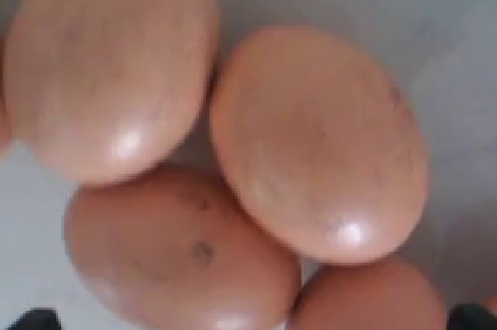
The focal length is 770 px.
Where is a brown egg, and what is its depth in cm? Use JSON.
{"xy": [320, 147], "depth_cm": 14.5}
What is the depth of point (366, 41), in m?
0.185
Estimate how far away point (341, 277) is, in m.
0.176
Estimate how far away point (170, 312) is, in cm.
16.4
